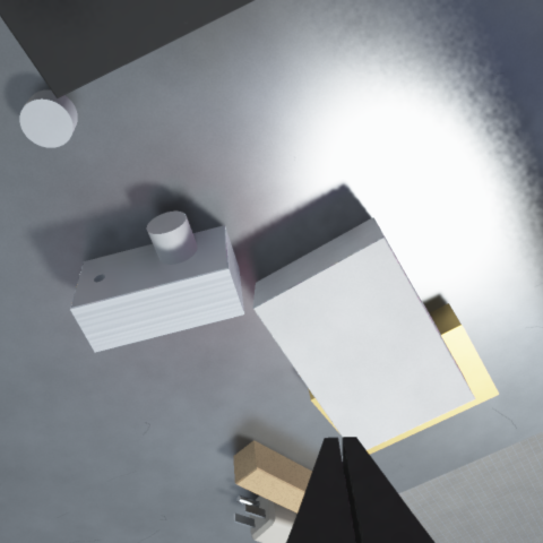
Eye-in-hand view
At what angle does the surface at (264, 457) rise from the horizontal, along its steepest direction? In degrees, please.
90 degrees
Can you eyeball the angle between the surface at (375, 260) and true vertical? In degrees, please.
76 degrees
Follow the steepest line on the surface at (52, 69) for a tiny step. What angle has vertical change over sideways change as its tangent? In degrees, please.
0 degrees
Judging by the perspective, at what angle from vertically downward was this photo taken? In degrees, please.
36 degrees
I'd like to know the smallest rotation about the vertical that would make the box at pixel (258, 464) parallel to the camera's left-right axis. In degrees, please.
44 degrees
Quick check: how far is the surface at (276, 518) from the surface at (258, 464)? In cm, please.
5 cm
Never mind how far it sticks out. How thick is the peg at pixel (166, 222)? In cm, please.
2 cm
